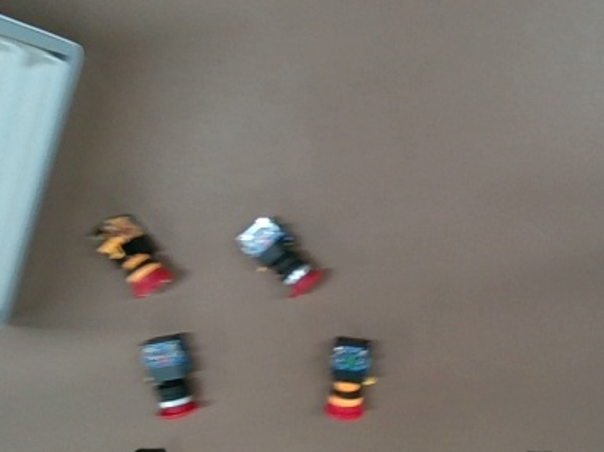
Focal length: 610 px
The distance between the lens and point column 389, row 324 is 590 millimeters.
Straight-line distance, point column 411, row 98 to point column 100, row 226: 323 millimeters.
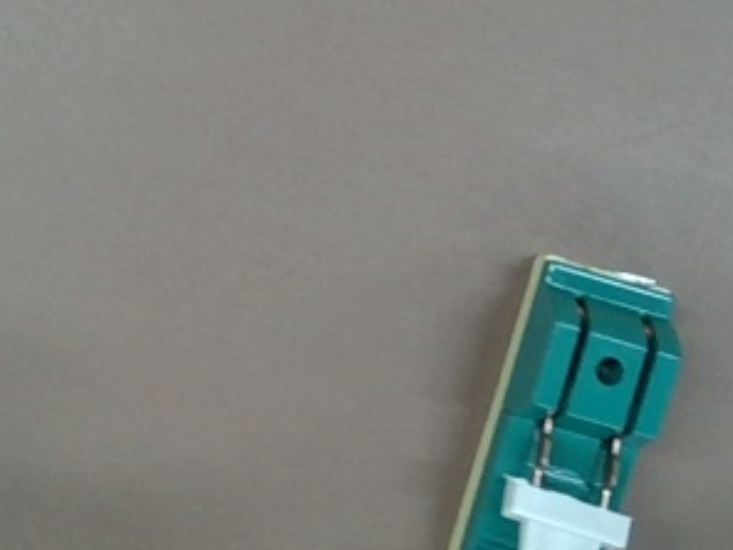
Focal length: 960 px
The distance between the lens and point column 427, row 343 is 340 millimeters.
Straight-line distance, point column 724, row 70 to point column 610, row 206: 63 millimeters.
